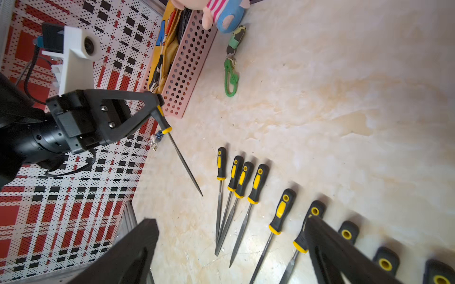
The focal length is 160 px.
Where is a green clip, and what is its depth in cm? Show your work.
Location: (228, 62)
Opposite edges: (230, 58), (232, 96)
Apparent span = sqrt((232 - 230)**2 + (96 - 58)**2) = 38 px
Real span ~ 9.0 cm
Depth = focal length * real span / apparent span = 160 * 9.0 / 38 = 37.9 cm
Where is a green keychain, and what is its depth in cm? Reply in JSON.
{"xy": [237, 34], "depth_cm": 34.6}
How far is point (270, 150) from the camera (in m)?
0.261
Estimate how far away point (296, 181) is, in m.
0.223
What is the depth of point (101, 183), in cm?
60.6
